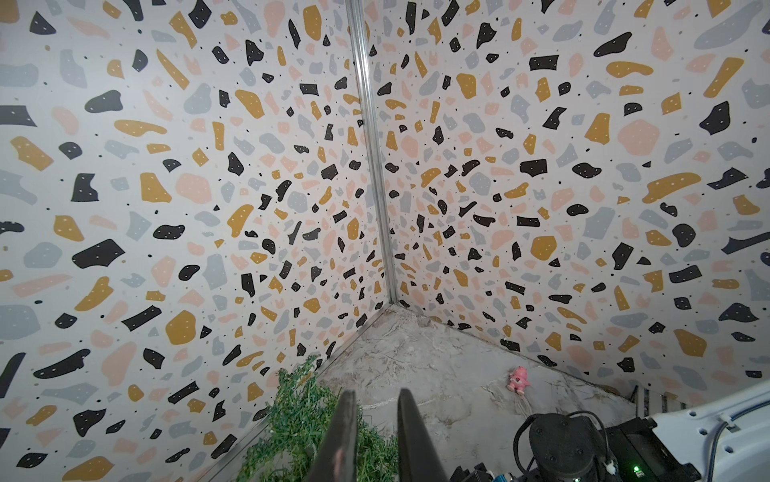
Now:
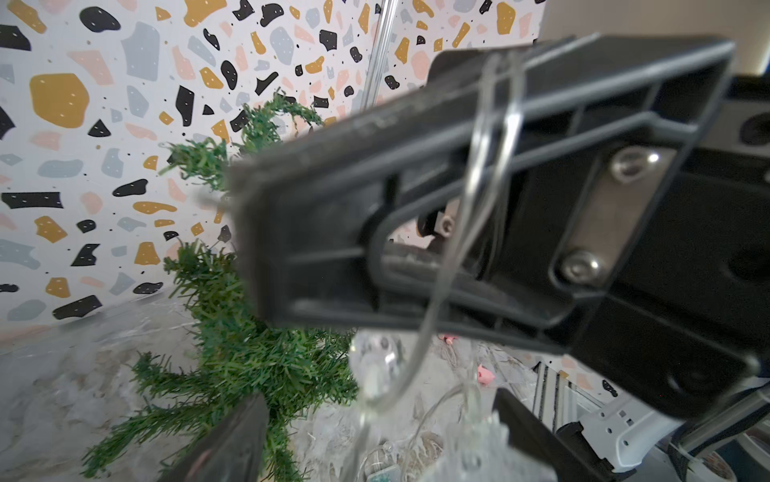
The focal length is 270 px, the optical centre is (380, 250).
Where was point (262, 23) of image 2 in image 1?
[279, 199]
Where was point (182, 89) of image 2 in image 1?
[243, 276]
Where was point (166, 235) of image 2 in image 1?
[262, 372]
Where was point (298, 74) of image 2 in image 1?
[315, 210]
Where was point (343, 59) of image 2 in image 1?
[346, 175]
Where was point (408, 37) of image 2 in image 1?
[392, 130]
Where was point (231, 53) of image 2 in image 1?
[266, 233]
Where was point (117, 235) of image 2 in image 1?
[232, 388]
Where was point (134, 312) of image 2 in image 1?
[257, 439]
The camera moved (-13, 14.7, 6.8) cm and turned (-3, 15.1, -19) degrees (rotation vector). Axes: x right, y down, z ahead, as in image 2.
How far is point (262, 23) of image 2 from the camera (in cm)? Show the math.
Match in image 1: (279, 199)
Lens distortion: small, but non-square pixels can throw off triangulation
Depth by eye: about 50.4 cm
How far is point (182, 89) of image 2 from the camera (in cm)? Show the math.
Match in image 1: (243, 276)
Lens distortion: small, but non-square pixels can throw off triangulation
Depth by eye: about 45.2 cm
